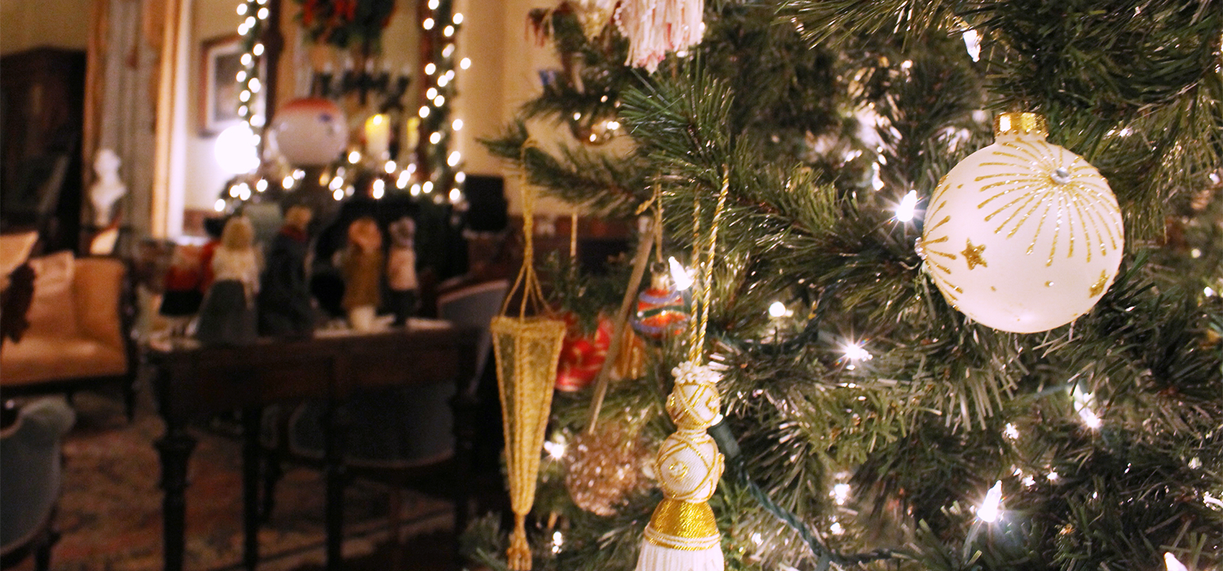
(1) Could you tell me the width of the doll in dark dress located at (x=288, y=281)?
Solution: 11 cm
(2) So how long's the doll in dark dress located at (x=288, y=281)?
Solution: 31 cm
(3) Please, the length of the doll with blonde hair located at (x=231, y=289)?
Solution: 29 cm
